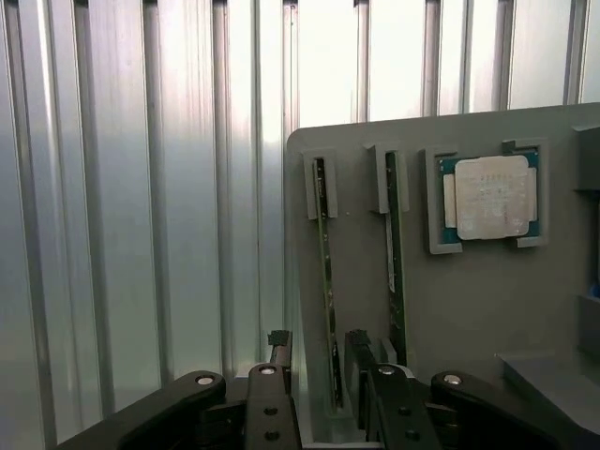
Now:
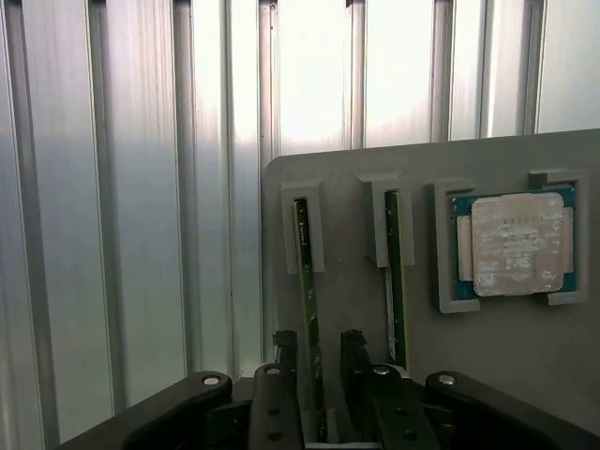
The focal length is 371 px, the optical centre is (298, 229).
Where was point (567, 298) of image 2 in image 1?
[532, 242]
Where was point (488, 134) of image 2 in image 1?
[470, 111]
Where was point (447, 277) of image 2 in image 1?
[436, 224]
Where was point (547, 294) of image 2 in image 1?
[516, 238]
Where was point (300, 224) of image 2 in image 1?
[318, 179]
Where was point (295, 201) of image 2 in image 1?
[315, 159]
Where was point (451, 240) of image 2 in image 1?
[439, 194]
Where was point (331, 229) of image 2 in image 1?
[342, 187]
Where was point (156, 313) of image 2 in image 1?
[194, 261]
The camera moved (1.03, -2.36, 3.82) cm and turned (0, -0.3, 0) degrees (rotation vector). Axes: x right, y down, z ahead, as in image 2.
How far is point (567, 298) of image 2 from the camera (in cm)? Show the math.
Match in image 1: (532, 242)
Lens distortion: small
Corrected for the turn = (532, 242) rotated by (0, 0.3, 0) degrees = (535, 242)
Shift in y = 242 - 298 = -56 px
Pixels from centre = 242 - 229 = 13 px
Depth = (focal length * move down - pixels from centre * move ahead) / shift = (371 * (-2.36) - 13 * 3.82) / (-56) = (-875.56 - 49.66) / (-56) = -925.22 / (-56) = 16.5 cm
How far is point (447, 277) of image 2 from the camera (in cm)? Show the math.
Match in image 1: (436, 224)
Lens distortion: small
Corrected for the turn = (436, 224) rotated by (0, 0.3, 0) degrees = (438, 224)
Shift in y = 224 - 277 = -53 px
Pixels from centre = 224 - 229 = -5 px
Depth = (focal length * move down - pixels from centre * move ahead) / shift = (371 * (-2.36) - (-5) * 3.82) / (-53) = (-875.56 - (-19.1)) / (-53) = -856.46 / (-53) = 16.2 cm
